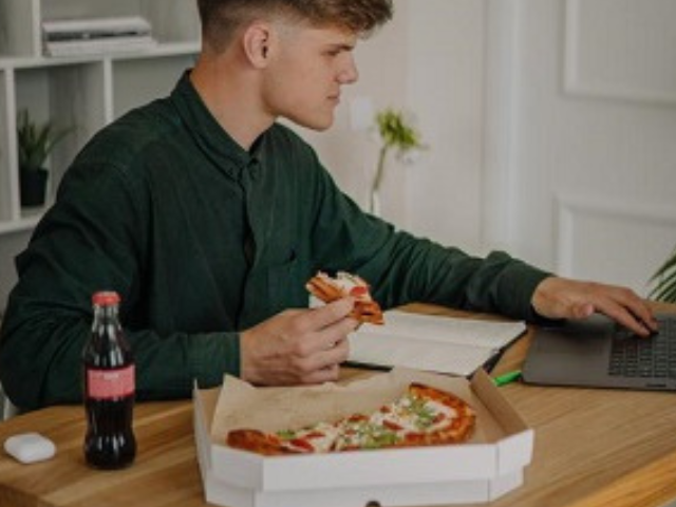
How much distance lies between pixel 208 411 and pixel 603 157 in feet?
8.84

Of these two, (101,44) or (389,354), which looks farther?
(101,44)

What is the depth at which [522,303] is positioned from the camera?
2675mm

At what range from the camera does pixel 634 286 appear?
4.56m

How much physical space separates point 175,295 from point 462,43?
2.39 m

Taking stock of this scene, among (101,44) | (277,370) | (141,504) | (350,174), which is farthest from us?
(350,174)

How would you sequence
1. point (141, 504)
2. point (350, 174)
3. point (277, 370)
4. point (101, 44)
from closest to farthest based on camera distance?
point (141, 504) → point (277, 370) → point (101, 44) → point (350, 174)

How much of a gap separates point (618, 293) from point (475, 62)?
87.1 inches

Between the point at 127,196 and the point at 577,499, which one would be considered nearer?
the point at 577,499

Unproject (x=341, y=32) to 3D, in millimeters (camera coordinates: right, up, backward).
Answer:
(6, 339, -2584)

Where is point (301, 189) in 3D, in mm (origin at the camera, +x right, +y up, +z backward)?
(-61, 107, -2819)

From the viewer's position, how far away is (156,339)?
7.54 ft

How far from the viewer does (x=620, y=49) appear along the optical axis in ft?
14.7

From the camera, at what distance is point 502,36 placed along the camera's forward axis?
15.3 feet

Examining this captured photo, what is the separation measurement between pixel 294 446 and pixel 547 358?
666 millimetres

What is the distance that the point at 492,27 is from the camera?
184 inches

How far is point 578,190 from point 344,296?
246cm

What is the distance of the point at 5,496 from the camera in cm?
198

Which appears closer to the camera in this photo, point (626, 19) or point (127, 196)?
point (127, 196)

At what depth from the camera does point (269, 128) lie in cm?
281

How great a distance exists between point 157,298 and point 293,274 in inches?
11.6

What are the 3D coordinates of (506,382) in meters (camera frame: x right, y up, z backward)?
(0.24, -0.18, -2.39)

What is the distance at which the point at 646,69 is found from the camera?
4428mm
